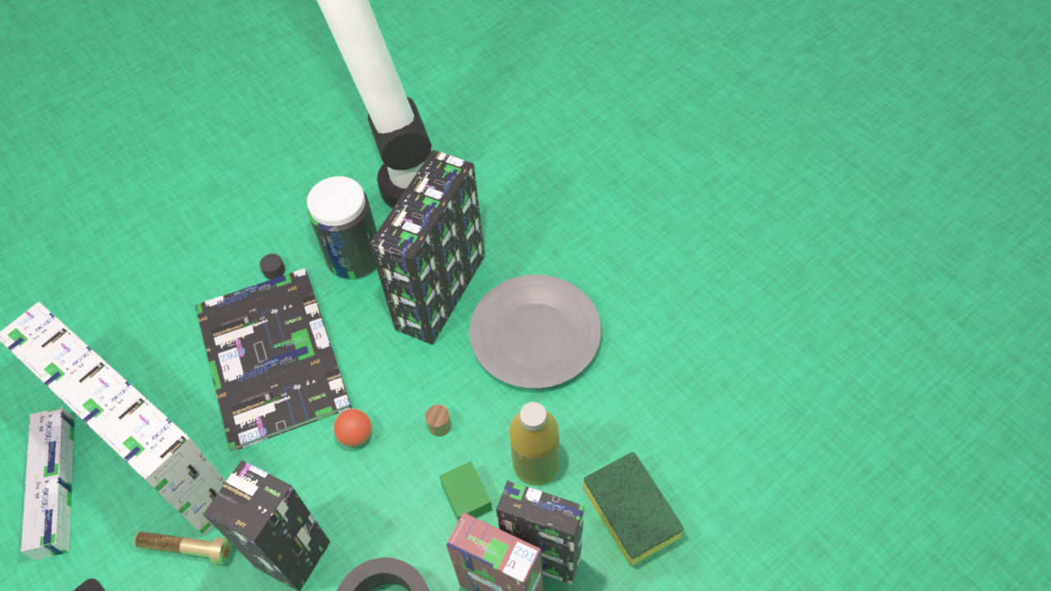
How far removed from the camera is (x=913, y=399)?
1203 millimetres

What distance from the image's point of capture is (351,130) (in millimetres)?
1495

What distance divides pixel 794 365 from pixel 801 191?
308 millimetres

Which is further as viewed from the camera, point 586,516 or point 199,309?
point 199,309

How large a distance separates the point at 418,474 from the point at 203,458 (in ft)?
0.882

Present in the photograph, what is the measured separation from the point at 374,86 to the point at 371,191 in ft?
0.849

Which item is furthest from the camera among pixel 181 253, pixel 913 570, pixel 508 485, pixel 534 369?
pixel 181 253

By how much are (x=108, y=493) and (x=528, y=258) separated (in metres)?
0.648

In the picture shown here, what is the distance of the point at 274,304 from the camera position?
1300 mm

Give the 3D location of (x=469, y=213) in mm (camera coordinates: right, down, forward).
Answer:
(-76, -111, 1220)

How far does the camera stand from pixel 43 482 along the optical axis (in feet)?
3.733

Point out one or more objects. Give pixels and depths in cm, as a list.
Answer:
- bottle (534, 445): 106.1 cm

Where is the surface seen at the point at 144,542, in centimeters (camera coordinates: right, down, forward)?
(-46.6, 30.1, 110.7)

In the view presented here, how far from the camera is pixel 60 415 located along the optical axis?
3.895 ft

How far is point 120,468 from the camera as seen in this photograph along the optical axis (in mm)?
1185

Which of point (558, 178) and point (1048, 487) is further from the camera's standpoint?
point (558, 178)

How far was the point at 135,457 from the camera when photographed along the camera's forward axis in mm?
982

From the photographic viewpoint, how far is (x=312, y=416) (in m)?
1.203
